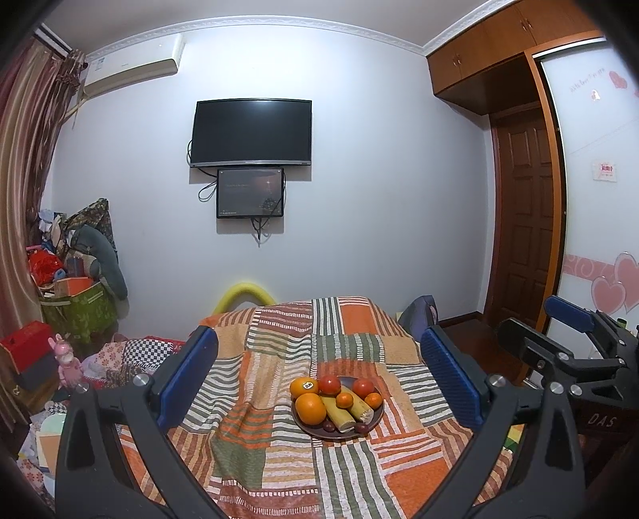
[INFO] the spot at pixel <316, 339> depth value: 0.72m
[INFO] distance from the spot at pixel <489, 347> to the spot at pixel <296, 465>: 1.99m
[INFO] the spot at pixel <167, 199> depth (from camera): 1.28m
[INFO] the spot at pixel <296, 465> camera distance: 0.30m
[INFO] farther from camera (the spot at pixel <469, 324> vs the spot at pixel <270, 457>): the spot at pixel <469, 324>
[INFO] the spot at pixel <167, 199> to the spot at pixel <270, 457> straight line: 1.47m
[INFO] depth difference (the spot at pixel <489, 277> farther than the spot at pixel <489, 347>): 0.33m
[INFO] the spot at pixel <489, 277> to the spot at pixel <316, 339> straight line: 2.01m
